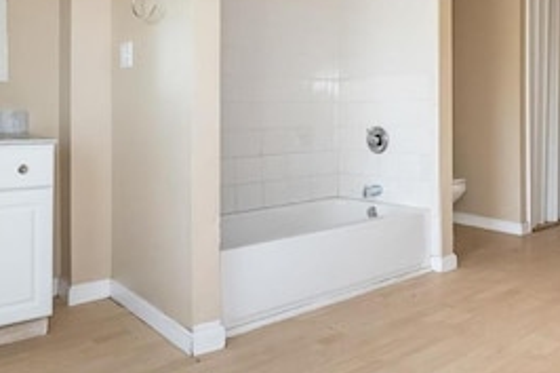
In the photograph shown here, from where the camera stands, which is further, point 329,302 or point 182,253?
point 329,302

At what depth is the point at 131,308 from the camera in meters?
2.62

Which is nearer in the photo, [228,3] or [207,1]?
[207,1]

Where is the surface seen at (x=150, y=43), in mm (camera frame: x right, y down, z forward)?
(-570, -638, 2339)

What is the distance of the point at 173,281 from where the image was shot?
2.29 m

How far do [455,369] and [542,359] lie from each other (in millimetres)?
351

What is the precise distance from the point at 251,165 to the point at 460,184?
1426 millimetres

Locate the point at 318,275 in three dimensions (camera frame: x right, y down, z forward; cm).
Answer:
(18, 40, 266)

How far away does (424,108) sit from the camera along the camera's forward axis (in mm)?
3121

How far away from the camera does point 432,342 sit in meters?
2.28

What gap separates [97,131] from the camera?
2.71m

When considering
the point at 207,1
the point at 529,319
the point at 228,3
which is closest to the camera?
the point at 207,1

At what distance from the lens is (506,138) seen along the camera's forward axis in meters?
4.03

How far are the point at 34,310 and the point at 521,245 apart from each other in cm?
300

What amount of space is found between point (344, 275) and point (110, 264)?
3.83 feet

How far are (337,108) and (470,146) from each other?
1.26 metres

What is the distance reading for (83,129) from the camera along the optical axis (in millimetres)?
2674

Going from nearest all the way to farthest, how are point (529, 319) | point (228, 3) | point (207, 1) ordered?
point (207, 1) → point (529, 319) → point (228, 3)

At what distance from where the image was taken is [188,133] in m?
2.12

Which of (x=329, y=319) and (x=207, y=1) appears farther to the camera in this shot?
(x=329, y=319)

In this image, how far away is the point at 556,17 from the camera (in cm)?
418

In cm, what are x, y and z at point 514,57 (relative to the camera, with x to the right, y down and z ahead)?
(172, -96, 390)

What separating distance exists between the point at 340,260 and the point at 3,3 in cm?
202
